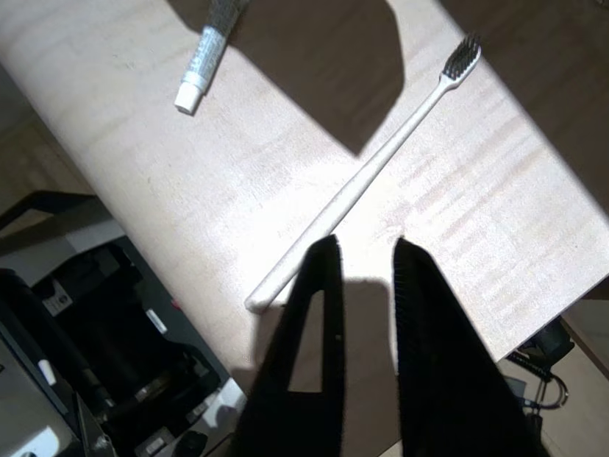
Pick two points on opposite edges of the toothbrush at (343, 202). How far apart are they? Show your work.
Physical size ≈ 17.3 cm
Edges: (252, 311), (478, 41)
Apparent size = √((478 − 252)² + (311 − 41)²) = 352 px
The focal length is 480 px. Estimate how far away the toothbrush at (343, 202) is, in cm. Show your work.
Distance from the camera = focal length × physical size ÷ apparent size = 480 × 17.3 ÷ 352 = 23.6 cm
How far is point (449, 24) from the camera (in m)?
0.24
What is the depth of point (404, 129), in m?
0.23
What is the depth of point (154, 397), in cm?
73.9
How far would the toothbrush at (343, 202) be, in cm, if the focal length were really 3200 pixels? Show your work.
Distance from the camera = focal length × physical size ÷ apparent size = 3200 × 17.3 ÷ 352 = 157.3 cm
